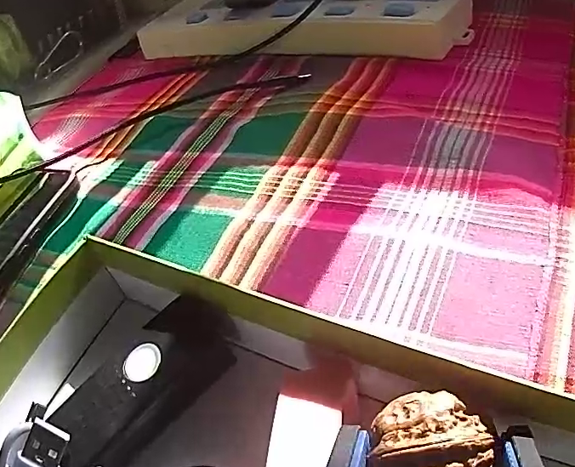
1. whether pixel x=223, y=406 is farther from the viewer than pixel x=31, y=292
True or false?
false
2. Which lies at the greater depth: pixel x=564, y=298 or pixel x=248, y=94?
pixel x=248, y=94
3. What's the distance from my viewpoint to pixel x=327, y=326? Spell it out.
thirteen centimetres
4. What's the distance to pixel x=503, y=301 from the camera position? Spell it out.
sixteen centimetres
